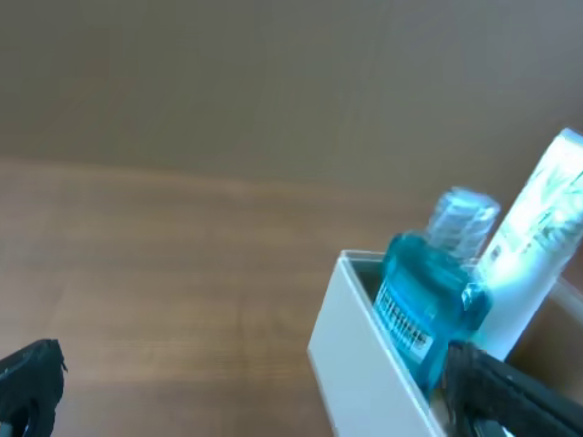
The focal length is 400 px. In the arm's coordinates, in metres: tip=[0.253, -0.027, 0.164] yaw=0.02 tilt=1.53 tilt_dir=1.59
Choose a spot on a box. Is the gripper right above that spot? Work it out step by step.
Box: at (578, 351)
Going straight down, the gripper lands: below the picture
Error right in the picture ≈ 0.265 m
Error up in the picture ≈ 0.144 m
Picture right, in the arm's axes = (cos(yaw), sin(yaw)) = (cos(0.02), sin(0.02)) = (1.000, 0.020)
Picture up, in the arm's axes = (-sin(yaw), cos(yaw)) = (-0.020, 1.000)
Move = error right × picture right + error up × picture up = 0.265 × (1.000, 0.020) + 0.144 × (-0.020, 1.000) = (0.262, 0.149) m
Target = tip + move = (0.253, -0.027) + (0.262, 0.149) = (0.515, 0.122) m
Distance to move = √(0.262² + 0.149²) = 0.301 m
Lined up (within 0.02 m)? 0.301 ≥ 0.02, so no
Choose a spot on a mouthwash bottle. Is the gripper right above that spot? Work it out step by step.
Mouthwash bottle: at (432, 301)
Going straight down, the gripper lands: below the picture
Error right in the picture ≈ 0.118 m
Error up in the picture ≈ 0.116 m
Picture right, in the arm's axes = (cos(yaw), sin(yaw)) = (cos(0.02), sin(0.02)) = (1.000, 0.020)
Picture up, in the arm's axes = (-sin(yaw), cos(yaw)) = (-0.020, 1.000)
Move = error right × picture right + error up × picture up = 0.118 × (1.000, 0.020) + 0.116 × (-0.020, 1.000) = (0.116, 0.118) m
Target = tip + move = (0.253, -0.027) + (0.116, 0.118) = (0.369, 0.091) m
Distance to move = √(0.116² + 0.118²) = 0.165 m
Lined up (within 0.02 m)? 0.165 ≥ 0.02, so no
